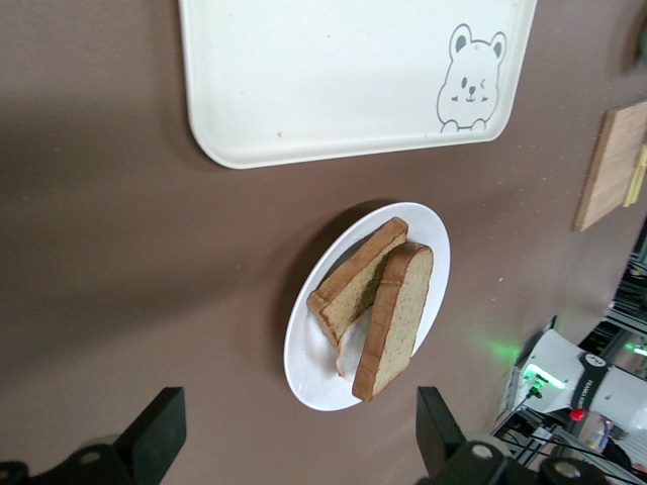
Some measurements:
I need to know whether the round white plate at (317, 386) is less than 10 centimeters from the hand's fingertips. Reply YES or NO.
NO.
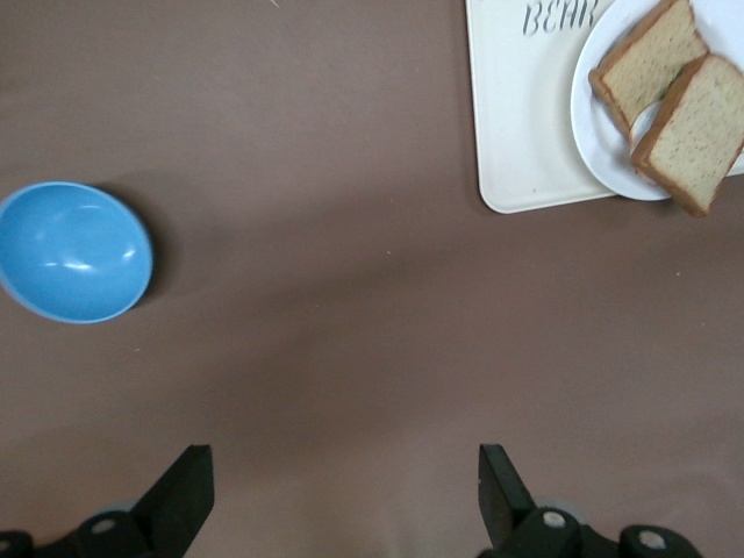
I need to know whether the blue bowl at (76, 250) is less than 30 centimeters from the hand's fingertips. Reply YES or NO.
NO.
